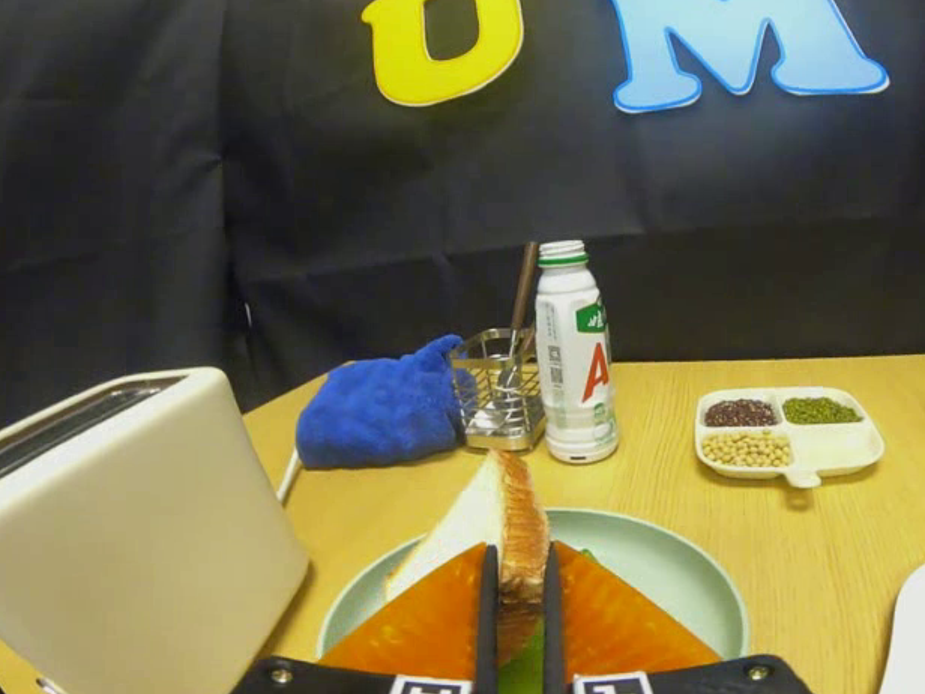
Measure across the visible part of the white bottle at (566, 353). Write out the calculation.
Actual size ≈ 5.9 cm
Edges: (536, 356), (609, 349)
Size in pixels = sqrt((609 - 536)^2 + (356 - 349)^2) = 73 px
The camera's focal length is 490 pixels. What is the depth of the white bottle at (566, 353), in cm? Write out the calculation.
Depth = focal length * actual size / size in pixels = 490 * 5.9 / 73 = 39.6 cm
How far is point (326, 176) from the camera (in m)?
0.779
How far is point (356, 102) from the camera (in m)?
0.710
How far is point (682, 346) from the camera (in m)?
0.623
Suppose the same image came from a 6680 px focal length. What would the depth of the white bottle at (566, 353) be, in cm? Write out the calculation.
Depth = focal length * actual size / size in pixels = 6680 * 5.9 / 73 = 539.9 cm
